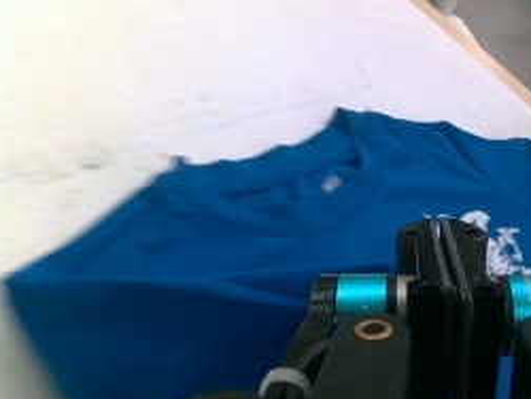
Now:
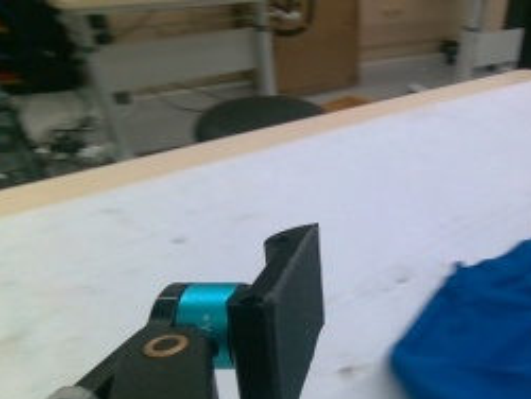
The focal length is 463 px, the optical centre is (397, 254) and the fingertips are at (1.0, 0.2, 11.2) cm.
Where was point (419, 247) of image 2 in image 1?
[136, 124]
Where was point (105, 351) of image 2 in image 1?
out of view
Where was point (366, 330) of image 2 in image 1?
[2, 231]
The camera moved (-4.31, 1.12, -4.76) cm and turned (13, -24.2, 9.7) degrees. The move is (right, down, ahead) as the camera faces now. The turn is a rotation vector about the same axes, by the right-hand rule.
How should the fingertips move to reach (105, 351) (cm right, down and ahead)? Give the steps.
Same point in image 1: out of view, so can't triangulate
Depth by eye ≈ 23.1 cm
Right of the camera ≈ -14.8 cm
Down from the camera ≈ 4.9 cm
Offset = (right, down, depth) - fingertips = (-14.8, 4.9, 23.1) - (1.0, 0.2, 11.2) = (-15.8, 4.7, 11.9) cm
If I closed now, would that point be between the fingertips? no
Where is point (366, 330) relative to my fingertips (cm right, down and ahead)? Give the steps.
Same point in image 1: (2, 231)
Lens distortion: small
Corrected for the turn = (2, 231) rotated by (-13, 24.2, -9.7) degrees = (265, 372)
Parallax in x = 265 - 366 = -101 px
Pixels from centre = 265 - 397 = -132 px
Depth = (focal length × move right - pixels from centre × move ahead) / parallax = (463 × (-4.31) - (-132) × (-4.76)) / (-101) = (-1995.53 - 628.32) / (-101) = -2623.85 / (-101) = 26.0 cm
Right of the camera = (x - centre x) × depth / focal length = (366 - 397) × 26.0 / 463 = -1.7 cm
Down from the camera = (y - centre y) × depth / focal length = (330 - 254) × 26.0 / 463 = 4.3 cm
Offset = (right, down, depth) - fingertips = (-1.7, 4.3, 26.0) - (1.0, 0.2, 11.2) = (-2.7, 4.1, 14.8) cm
If I closed now, would that point be between the fingertips? no
